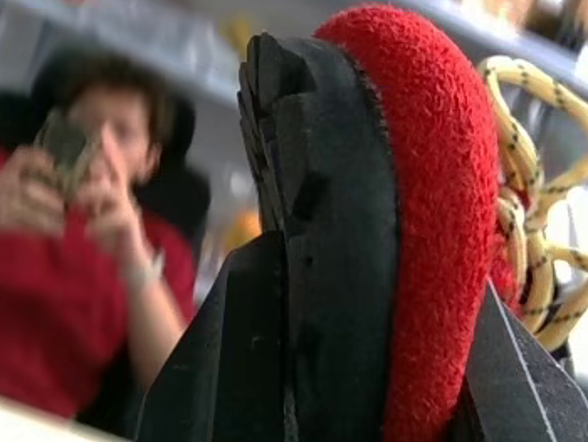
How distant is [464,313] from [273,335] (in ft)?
0.062

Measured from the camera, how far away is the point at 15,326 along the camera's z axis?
90.1 cm

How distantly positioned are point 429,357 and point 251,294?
0.021 meters

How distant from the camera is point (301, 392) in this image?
0.063 m

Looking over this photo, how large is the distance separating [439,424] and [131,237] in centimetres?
84.0

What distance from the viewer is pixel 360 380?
0.205 ft

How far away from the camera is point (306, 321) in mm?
64

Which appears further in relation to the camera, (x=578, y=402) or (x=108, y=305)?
(x=108, y=305)

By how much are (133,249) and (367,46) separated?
0.844 meters

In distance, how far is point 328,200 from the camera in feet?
0.214

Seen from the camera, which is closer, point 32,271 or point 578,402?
point 578,402

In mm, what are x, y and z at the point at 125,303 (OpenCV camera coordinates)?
(-244, 118, 950)

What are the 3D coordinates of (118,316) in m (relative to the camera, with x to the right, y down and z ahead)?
(-0.253, 0.137, 0.947)

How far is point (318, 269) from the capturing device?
0.064 metres

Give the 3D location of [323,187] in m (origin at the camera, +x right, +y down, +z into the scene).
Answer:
(0.003, -0.003, 0.066)

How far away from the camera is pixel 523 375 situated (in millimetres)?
66

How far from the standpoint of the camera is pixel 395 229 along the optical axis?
0.064 meters

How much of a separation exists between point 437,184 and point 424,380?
0.061 ft

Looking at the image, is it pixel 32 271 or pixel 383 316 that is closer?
pixel 383 316

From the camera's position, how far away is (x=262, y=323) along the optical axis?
0.225ft
